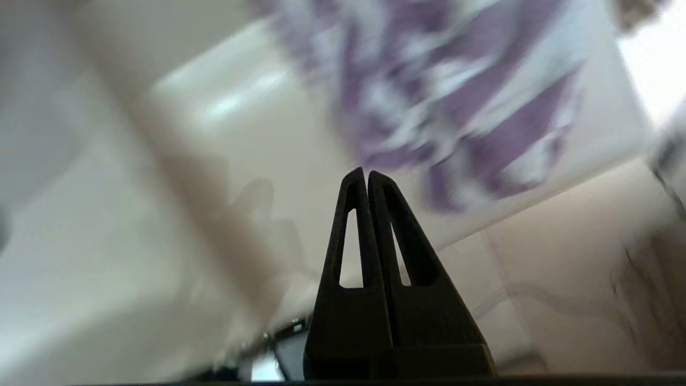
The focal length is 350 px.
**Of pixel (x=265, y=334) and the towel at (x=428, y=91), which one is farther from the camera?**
Pixel (x=265, y=334)

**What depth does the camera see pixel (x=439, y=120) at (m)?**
0.256 m

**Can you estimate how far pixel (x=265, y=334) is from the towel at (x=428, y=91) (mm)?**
298 mm

